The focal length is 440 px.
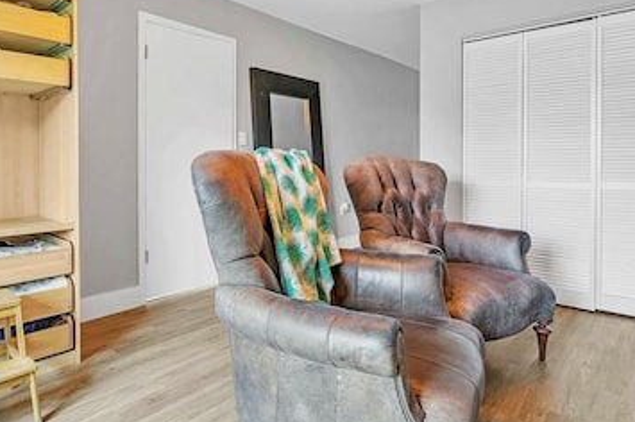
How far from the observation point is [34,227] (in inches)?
79.2

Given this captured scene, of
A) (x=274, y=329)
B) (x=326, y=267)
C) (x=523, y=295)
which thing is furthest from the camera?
(x=523, y=295)

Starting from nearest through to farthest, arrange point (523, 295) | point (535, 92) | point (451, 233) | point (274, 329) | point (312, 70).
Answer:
1. point (274, 329)
2. point (523, 295)
3. point (451, 233)
4. point (535, 92)
5. point (312, 70)

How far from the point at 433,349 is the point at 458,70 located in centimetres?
256

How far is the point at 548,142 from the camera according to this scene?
9.78 ft

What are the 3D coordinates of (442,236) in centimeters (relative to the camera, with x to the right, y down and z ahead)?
(69, 12, 249)

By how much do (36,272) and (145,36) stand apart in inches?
66.6

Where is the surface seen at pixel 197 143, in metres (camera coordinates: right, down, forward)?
(-0.92, -0.53, 3.27)

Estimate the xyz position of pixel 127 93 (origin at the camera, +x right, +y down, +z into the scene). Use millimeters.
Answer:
(-1262, -787, 2794)

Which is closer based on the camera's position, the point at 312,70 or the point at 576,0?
the point at 576,0

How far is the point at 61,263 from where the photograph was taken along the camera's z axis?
6.72 ft

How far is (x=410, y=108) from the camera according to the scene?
5.82 metres

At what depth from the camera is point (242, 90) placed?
3.54m

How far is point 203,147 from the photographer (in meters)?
3.31

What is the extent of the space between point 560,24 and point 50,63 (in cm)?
306

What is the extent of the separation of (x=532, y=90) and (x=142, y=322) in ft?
9.74

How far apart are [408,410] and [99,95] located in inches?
99.4

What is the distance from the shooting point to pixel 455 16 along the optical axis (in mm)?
3283

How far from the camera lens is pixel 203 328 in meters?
2.67

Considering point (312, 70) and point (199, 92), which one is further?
point (312, 70)

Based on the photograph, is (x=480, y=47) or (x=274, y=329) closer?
(x=274, y=329)

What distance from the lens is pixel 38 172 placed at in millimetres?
2320

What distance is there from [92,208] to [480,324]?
227cm
